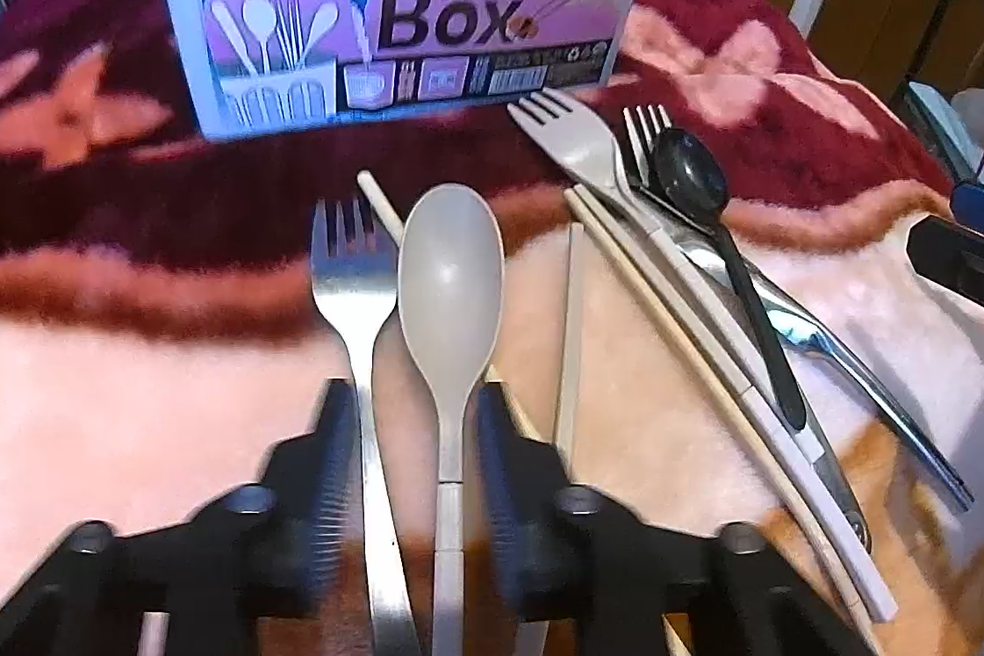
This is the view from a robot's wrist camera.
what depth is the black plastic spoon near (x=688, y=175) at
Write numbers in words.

One hundred seventy-eight millimetres

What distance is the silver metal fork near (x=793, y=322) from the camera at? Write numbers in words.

One hundred forty-three millimetres

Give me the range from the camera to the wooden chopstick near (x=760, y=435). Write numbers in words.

One hundred twenty-four millimetres

